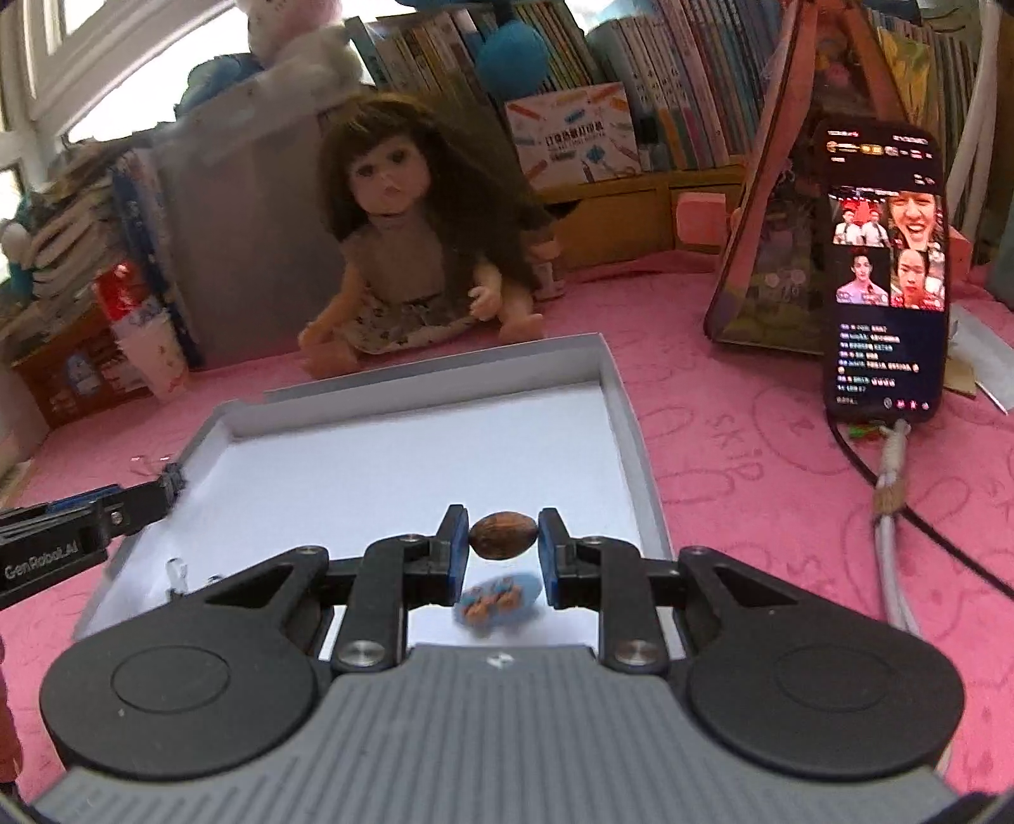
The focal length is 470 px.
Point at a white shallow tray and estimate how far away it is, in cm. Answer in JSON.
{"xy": [340, 464], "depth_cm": 28.8}
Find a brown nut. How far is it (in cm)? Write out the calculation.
Location: (501, 536)
Endpoints: (503, 512), (503, 559)
Size in the image = 559 - 512 = 47 px
True size ~ 1.5 cm
Distance from the camera = focal length * true size / size in the image = 470 * 1.5 / 47 = 15.0 cm
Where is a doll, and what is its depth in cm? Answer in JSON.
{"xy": [428, 230], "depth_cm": 36.8}
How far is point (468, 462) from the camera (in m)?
0.267
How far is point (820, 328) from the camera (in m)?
0.258
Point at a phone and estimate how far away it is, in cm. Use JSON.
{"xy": [881, 227], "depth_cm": 17.6}
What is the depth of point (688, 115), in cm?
37.7
